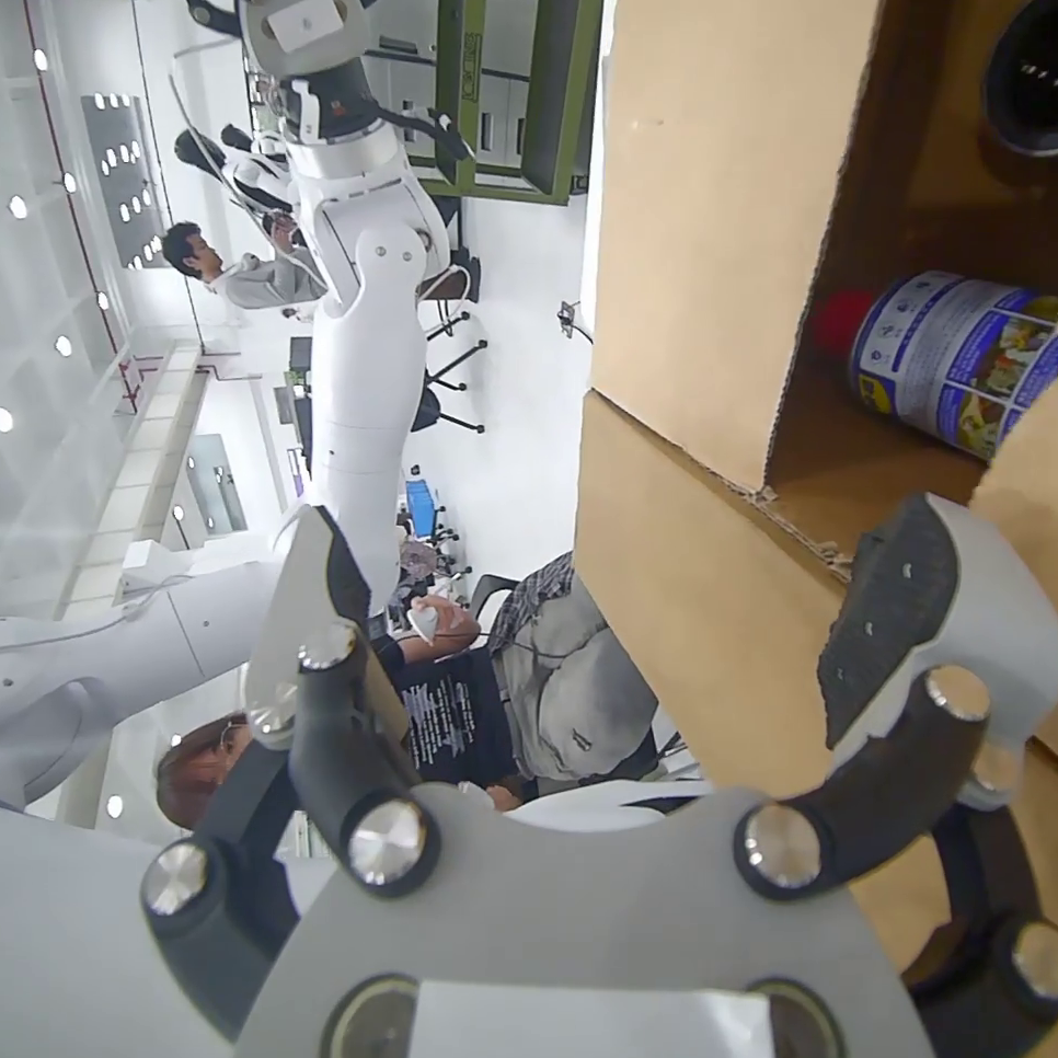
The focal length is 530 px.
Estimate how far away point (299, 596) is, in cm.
9.3
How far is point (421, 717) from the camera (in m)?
1.042
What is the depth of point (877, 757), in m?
0.063
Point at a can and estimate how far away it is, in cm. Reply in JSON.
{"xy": [946, 360], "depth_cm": 19.0}
